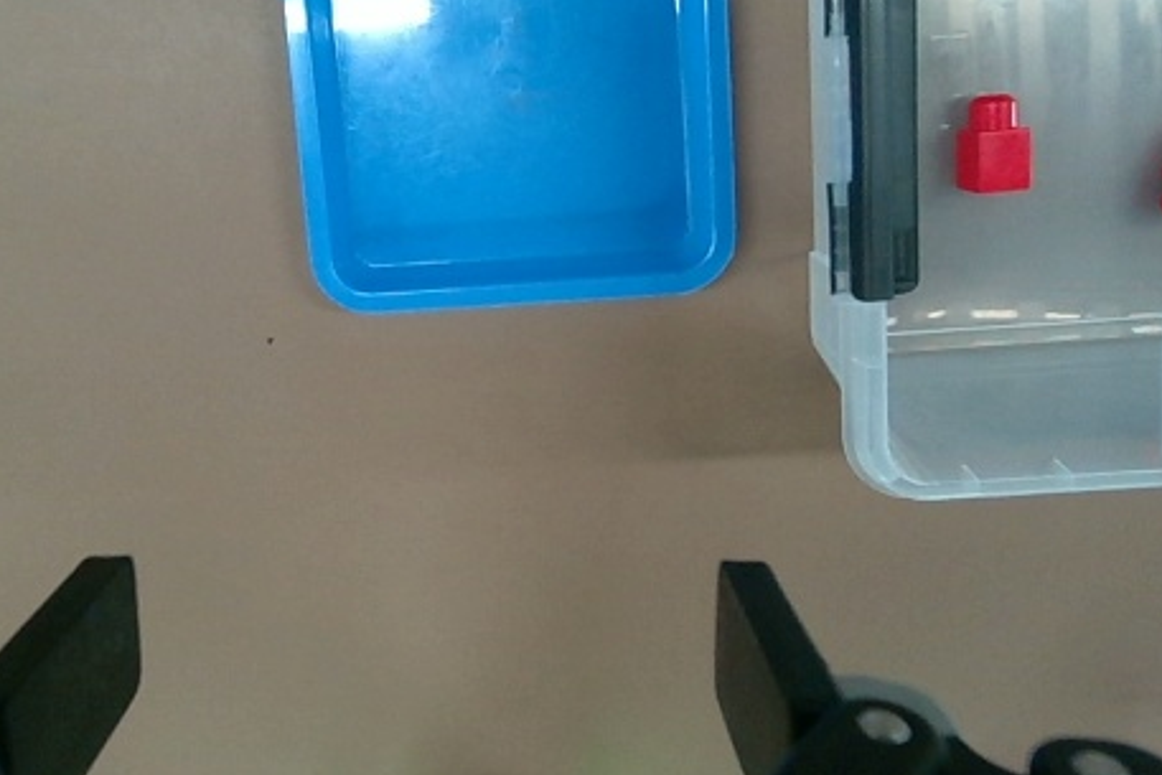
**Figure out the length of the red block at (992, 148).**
About 2.3 inches.

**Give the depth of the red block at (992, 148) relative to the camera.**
Maybe 22.8 inches.

